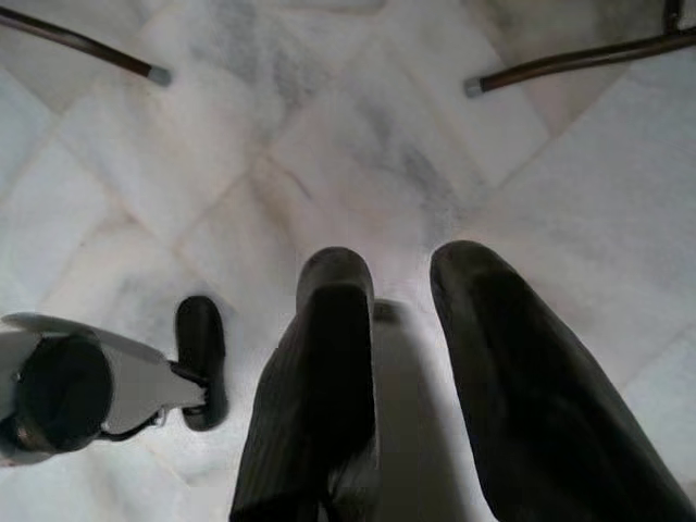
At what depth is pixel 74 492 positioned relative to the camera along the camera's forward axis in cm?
66.7

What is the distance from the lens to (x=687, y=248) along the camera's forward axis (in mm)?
613

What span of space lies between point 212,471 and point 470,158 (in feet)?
1.957

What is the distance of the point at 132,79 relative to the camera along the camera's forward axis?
2.190 ft

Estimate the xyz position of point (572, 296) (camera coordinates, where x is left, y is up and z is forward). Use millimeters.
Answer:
(-320, -57, 624)

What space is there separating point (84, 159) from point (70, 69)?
0.465 ft

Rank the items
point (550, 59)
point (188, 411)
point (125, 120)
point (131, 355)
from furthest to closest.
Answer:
point (125, 120)
point (188, 411)
point (550, 59)
point (131, 355)

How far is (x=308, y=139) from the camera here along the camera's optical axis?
0.651 meters

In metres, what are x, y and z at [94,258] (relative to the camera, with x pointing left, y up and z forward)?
(0.389, -0.002, 0.669)

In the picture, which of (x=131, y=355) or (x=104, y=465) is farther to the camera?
(x=104, y=465)

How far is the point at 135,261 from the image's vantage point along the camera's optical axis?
664 millimetres

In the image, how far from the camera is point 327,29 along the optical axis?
0.649 metres

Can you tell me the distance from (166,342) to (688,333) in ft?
2.469

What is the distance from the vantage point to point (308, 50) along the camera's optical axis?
2.137 ft

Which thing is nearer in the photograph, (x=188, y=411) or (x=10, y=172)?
(x=188, y=411)

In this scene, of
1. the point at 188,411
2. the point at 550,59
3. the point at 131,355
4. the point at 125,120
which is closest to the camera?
the point at 131,355

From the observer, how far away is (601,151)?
0.620m

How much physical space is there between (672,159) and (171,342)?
0.770m

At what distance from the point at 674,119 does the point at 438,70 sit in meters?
0.337

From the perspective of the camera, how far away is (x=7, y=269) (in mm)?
679

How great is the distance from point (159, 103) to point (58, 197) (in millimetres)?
214

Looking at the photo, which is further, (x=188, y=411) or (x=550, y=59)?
(x=188, y=411)

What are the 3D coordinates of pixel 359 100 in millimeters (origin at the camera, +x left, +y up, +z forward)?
(-16, 230, 646)
